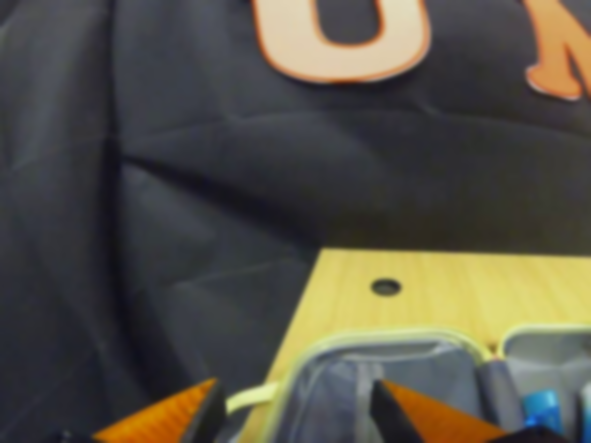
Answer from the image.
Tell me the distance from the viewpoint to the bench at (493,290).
48.5 cm
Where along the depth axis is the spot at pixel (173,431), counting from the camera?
7.6 cm
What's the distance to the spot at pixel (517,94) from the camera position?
38.2 cm
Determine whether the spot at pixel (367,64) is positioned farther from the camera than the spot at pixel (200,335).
No
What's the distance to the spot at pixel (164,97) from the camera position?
54.6 cm
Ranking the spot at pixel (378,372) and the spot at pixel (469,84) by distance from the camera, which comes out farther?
The spot at pixel (469,84)
